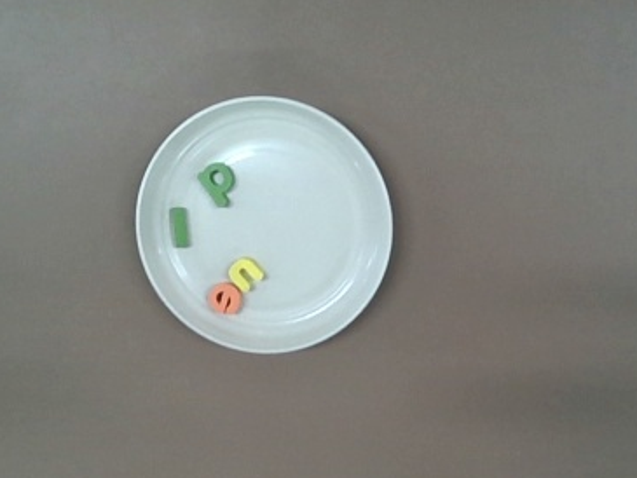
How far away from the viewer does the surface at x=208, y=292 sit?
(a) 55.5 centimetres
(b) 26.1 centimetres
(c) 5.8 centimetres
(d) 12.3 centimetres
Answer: a
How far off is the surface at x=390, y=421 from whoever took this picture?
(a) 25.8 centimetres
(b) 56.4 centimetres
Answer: b
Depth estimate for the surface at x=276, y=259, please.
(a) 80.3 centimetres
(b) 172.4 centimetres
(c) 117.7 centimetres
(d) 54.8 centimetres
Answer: d
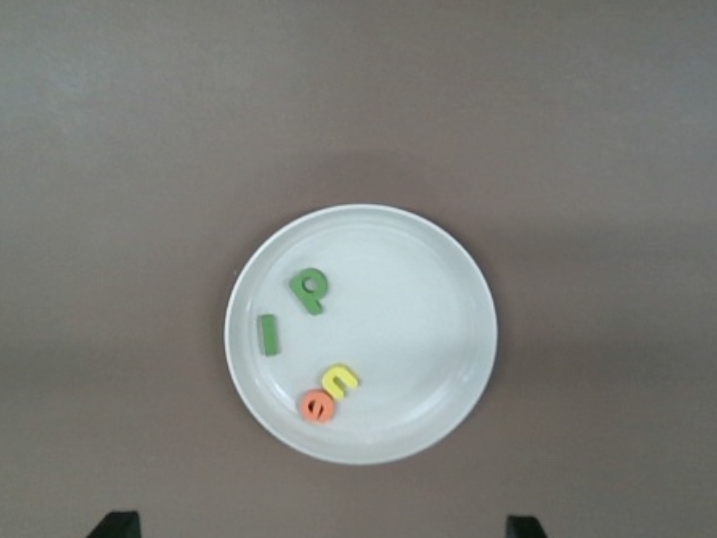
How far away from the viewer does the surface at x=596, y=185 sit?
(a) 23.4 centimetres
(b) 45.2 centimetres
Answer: b
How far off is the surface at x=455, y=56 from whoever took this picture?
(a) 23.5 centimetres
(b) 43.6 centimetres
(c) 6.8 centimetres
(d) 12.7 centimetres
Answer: b
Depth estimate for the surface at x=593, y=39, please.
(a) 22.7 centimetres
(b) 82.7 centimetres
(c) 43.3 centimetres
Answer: c
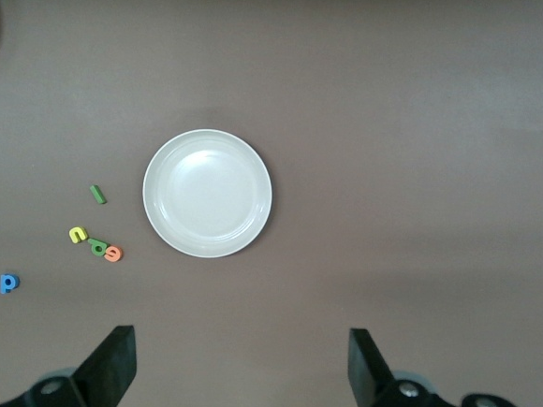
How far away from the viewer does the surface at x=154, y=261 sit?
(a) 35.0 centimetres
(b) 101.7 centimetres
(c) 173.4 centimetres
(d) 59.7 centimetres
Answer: d
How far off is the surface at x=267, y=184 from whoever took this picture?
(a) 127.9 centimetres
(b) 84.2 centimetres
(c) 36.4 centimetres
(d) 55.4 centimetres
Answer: d
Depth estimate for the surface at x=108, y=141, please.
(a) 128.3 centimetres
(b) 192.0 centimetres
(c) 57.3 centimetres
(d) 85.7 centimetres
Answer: c
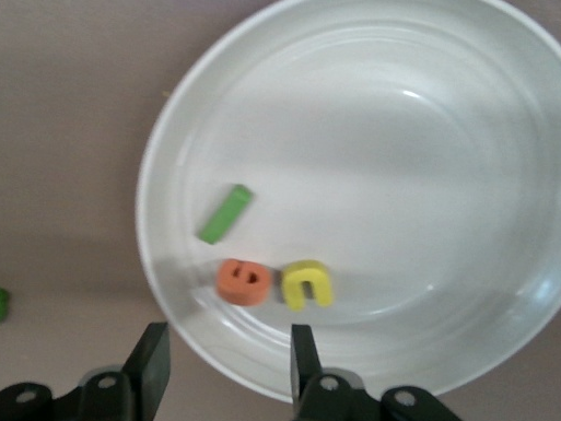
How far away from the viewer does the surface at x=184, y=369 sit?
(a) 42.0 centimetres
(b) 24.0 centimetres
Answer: b
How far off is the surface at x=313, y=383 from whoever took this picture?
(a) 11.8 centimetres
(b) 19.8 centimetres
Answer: a
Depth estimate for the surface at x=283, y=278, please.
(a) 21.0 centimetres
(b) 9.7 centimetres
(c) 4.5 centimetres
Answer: a
